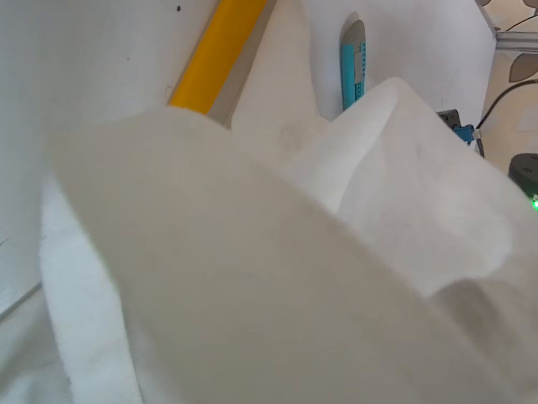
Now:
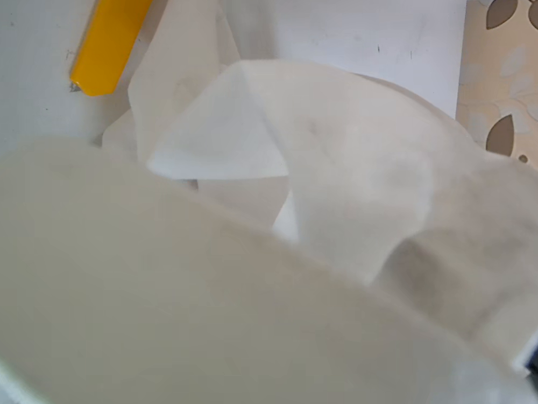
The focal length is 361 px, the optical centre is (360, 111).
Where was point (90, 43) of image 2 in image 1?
[188, 80]
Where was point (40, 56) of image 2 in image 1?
[144, 89]
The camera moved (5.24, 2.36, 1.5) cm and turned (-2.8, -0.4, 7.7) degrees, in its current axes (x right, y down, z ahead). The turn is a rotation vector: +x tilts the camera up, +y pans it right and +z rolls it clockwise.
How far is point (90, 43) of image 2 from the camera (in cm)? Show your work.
In image 1: (188, 80)
Lens distortion: small
With the camera's turn undone = (188, 80) rotated by (2.8, 0.4, -7.7) degrees = (187, 86)
Parallax in x = 187 − 90 = 97 px
Pixels from centre = 187 − 360 = -173 px
Depth = (focal length × move right − pixels from centre × move ahead) ÷ parallax = (361 × 5.24 − (-173) × 1.5) ÷ 97 = (1891.64 − (-259.5)) ÷ 97 = 2151.14 ÷ 97 = 22.2 cm
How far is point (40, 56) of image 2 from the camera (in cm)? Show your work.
In image 1: (144, 89)
Lens distortion: small
With the camera's turn undone = (144, 89) rotated by (2.8, 0.4, -7.7) degrees = (145, 100)
Parallax in x = 145 − 40 = 105 px
Pixels from centre = 145 − 360 = -215 px
Depth = (focal length × move right − pixels from centre × move ahead) ÷ parallax = (361 × 5.24 − (-215) × 1.5) ÷ 105 = (1891.64 − (-322.5)) ÷ 105 = 2214.14 ÷ 105 = 21.1 cm
